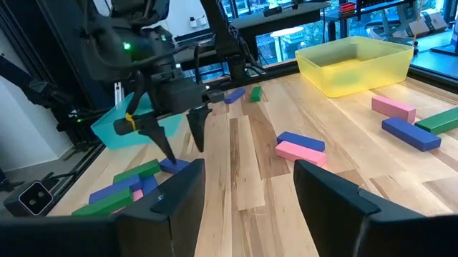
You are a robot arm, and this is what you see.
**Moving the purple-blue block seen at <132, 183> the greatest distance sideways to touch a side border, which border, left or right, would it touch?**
right

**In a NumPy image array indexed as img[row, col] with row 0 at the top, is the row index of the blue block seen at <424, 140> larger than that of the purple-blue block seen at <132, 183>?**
no

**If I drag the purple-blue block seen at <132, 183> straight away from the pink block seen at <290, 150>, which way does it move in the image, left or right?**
left

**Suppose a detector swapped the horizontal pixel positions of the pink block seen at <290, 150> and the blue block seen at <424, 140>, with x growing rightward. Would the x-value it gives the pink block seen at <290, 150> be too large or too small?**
too large

